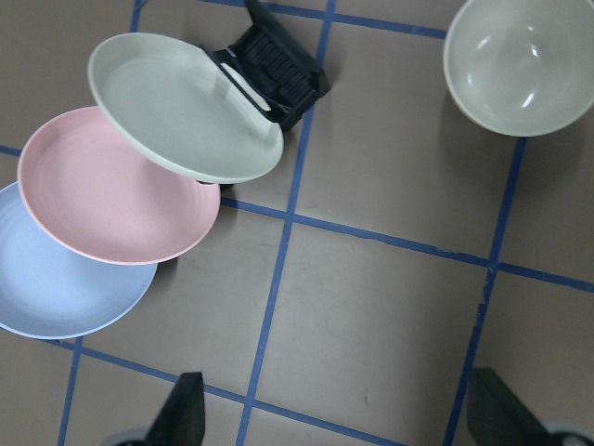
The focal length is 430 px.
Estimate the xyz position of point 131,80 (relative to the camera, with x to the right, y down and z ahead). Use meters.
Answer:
(-0.167, -0.143, 0.427)

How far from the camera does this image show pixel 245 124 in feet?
1.62

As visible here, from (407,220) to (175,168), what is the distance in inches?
10.59

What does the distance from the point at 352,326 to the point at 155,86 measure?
1.141ft

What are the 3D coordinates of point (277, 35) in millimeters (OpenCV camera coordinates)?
(-24, -200, 456)

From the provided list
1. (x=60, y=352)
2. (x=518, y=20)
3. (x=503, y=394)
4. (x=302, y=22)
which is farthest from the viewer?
(x=60, y=352)

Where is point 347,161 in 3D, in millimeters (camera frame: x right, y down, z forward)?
(57, -75, 509)

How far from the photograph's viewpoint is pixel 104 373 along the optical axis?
572mm

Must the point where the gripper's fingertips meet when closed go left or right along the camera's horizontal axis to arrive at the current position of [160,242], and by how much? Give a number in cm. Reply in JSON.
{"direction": "left", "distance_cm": 16.1}

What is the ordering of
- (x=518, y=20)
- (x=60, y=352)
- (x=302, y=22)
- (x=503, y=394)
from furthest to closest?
(x=60, y=352)
(x=302, y=22)
(x=518, y=20)
(x=503, y=394)

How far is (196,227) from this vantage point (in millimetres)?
478

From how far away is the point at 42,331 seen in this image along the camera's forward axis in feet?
1.56

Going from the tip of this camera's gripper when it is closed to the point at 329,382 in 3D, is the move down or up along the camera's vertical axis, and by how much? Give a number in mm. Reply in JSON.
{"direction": "down", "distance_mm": 135}

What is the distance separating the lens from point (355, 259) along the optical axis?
51.4 centimetres

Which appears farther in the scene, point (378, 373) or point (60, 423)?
point (60, 423)

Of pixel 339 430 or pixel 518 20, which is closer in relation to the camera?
pixel 518 20

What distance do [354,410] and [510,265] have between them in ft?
0.83

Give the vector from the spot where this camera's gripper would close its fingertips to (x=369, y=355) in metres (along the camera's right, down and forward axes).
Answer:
(0.072, 0.100, 0.358)

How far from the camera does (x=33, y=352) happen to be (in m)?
0.59

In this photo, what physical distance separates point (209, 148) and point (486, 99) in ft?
1.00

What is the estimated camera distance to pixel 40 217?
40.6cm

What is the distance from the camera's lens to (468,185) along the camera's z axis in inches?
19.29

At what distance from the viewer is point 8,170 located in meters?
0.58

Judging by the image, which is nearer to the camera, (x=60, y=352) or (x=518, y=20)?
(x=518, y=20)

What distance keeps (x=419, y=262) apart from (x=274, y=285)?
0.18 meters

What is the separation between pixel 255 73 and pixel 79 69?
23.8 centimetres

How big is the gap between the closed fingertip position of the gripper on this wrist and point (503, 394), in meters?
0.06
